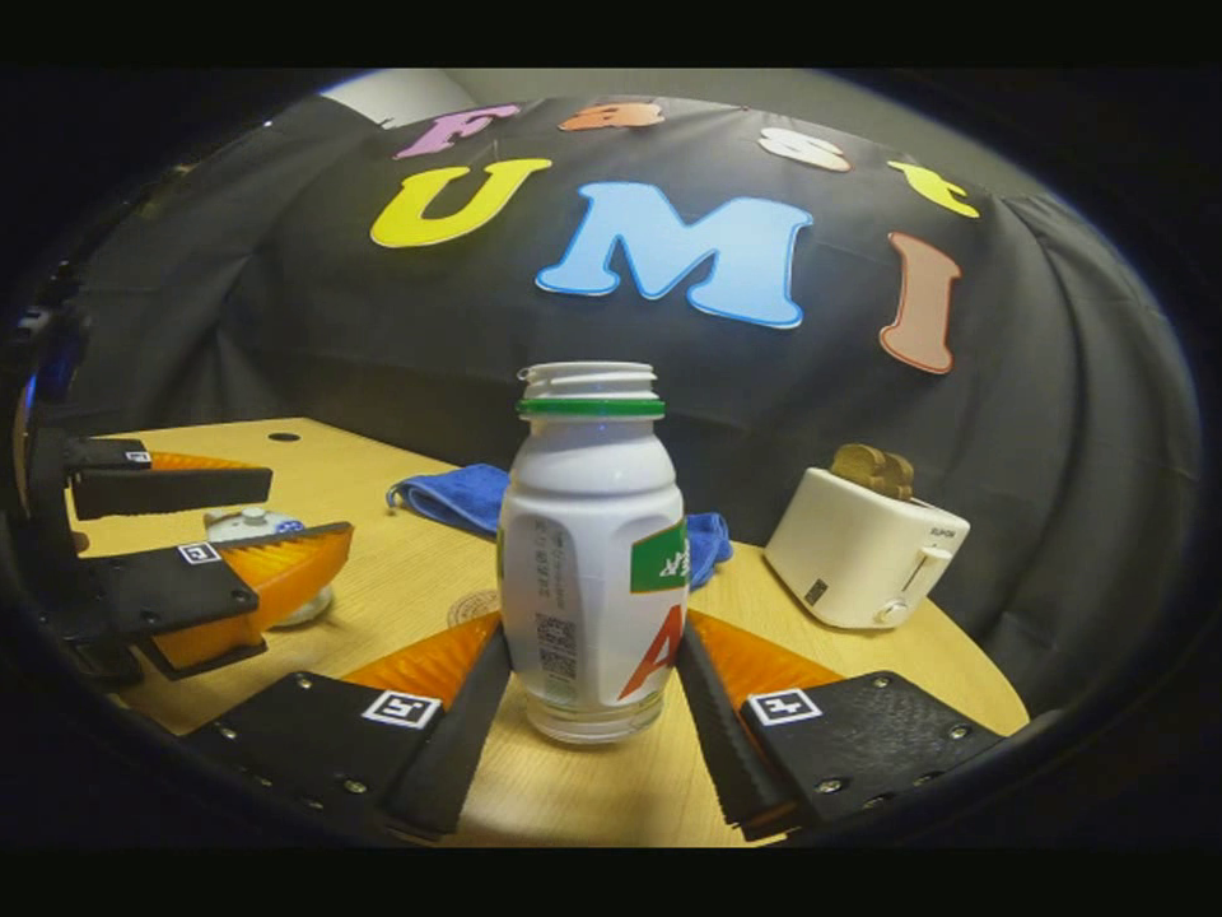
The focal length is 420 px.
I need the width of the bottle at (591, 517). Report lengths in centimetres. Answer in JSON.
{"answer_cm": 5.1}

